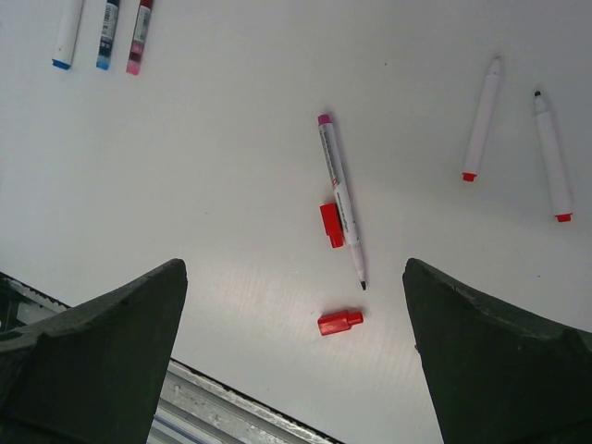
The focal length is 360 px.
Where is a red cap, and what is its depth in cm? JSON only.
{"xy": [336, 323], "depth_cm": 27.6}
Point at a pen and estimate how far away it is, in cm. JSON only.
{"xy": [326, 127], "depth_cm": 27.3}
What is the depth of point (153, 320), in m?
0.115
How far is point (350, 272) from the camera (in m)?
0.281
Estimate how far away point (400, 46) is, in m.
0.260
